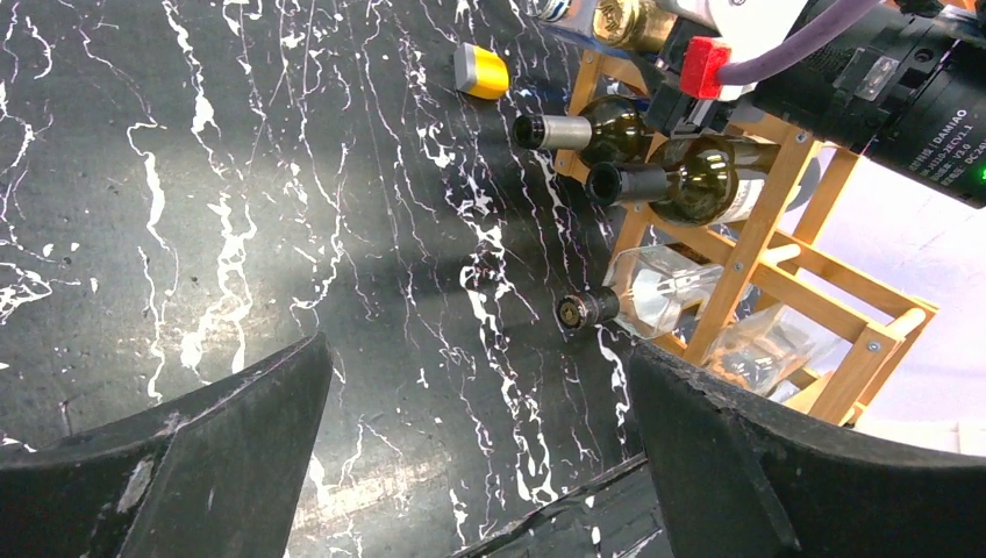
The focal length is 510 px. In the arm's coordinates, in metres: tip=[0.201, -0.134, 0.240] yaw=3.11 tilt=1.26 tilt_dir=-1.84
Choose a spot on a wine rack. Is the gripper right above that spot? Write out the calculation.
Wine rack: pixel (836, 394)
Where the gripper would land: (274, 395)
Offset right in the picture: about 0.332 m
Offset up in the picture: about 0.003 m
Picture right, in the arm's axes = (cos(yaw), sin(yaw)) = (cos(3.11), sin(3.11)) = (-1.000, 0.032)
Picture up, in the arm's axes = (-sin(yaw), cos(yaw)) = (-0.032, -1.000)
Move = offset right * picture right + offset up * picture up = 0.332 * (-1.000, 0.032) + 0.003 * (-0.032, -1.000) = (-0.332, 0.008) m
Goal = tip + move = (0.201, -0.134) + (-0.332, 0.008) = (-0.131, -0.126) m
Length of the move = sqrt((-0.332)^2 + 0.008^2) = 0.332 m
Lined up (within 0.02 m)? 0.332 >= 0.02, so no
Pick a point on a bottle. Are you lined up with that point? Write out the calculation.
Bottle: pixel (700, 180)
Where the gripper would land: (274, 395)
Offset right in the picture: about 0.238 m
Offset up in the picture: about 0.156 m
Picture right, in the arm's axes = (cos(yaw), sin(yaw)) = (cos(3.11), sin(3.11)) = (-1.000, 0.032)
Picture up, in the arm's axes = (-sin(yaw), cos(yaw)) = (-0.032, -1.000)
Move = offset right * picture right + offset up * picture up = 0.238 * (-1.000, 0.032) + 0.156 * (-0.032, -1.000) = (-0.243, -0.148) m
Goal = tip + move = (0.201, -0.134) + (-0.243, -0.148) = (-0.042, -0.282) m
Length of the move = sqrt((-0.243)^2 + (-0.148)^2) = 0.285 m
Lined up (within 0.02 m)? 0.285 >= 0.02, so no
